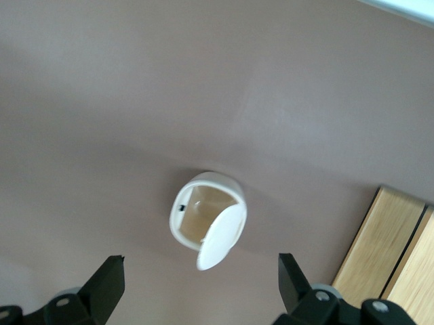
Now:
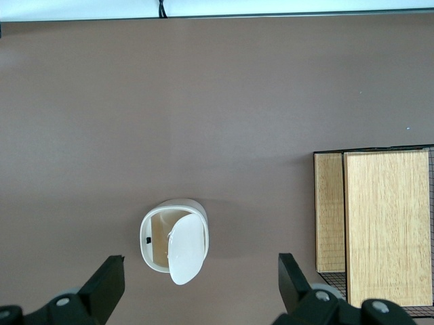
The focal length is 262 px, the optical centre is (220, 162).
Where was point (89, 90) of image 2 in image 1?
[176, 25]
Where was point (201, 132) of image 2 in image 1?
[273, 116]
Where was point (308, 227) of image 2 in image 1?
[337, 254]
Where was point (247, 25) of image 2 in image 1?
[377, 17]
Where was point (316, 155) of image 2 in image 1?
[382, 190]
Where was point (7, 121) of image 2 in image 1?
[82, 25]
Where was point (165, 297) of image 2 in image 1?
[171, 259]
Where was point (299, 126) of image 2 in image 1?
[378, 152]
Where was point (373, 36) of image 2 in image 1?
out of view
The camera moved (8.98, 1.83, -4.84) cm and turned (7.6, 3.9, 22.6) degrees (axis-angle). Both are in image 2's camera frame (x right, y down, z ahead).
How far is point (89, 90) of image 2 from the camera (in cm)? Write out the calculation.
In image 1: (176, 25)
Lens distortion: small
With the camera's turn undone = (176, 25) rotated by (-7.6, -3.9, -22.6) degrees = (119, 93)
Disparity in x = 119 - 89 = 30 px
Pixels from centre = 119 - 220 = -101 px
Depth = (focal length * move right - pixels from centre * move ahead) / disparity = (262 * 8.98 - (-101) * (-4.84)) / 30 = (2352.76 - 488.84) / 30 = 1863.92 / 30 = 62.1 cm
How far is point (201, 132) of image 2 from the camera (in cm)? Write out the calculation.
In image 1: (273, 116)
Lens distortion: small
With the camera's turn undone = (273, 116) rotated by (-7.6, -3.9, -22.6) degrees = (240, 138)
Disparity in x = 240 - 201 = 39 px
Pixels from centre = 240 - 220 = 20 px
Depth = (focal length * move right - pixels from centre * move ahead) / disparity = (262 * 8.98 - 20 * (-4.84)) / 39 = (2352.76 - (-96.8)) / 39 = 2449.56 / 39 = 62.8 cm
